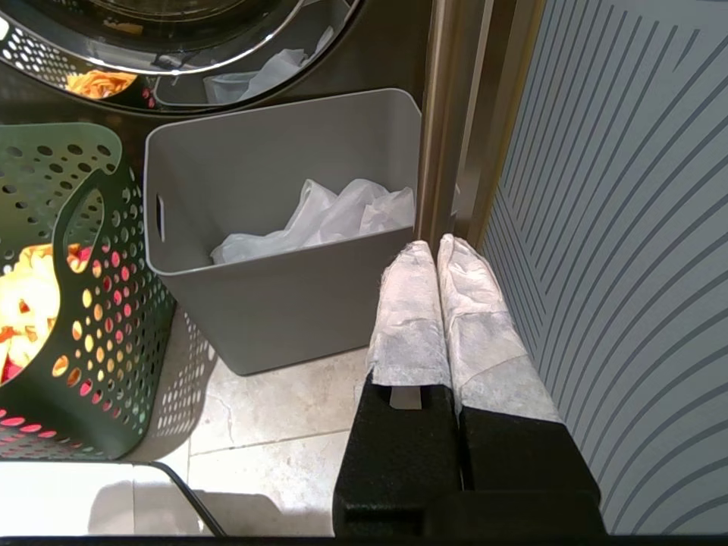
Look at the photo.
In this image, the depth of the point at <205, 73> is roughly 64 cm.
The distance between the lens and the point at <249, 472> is 69 cm.
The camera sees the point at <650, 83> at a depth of 20 cm.
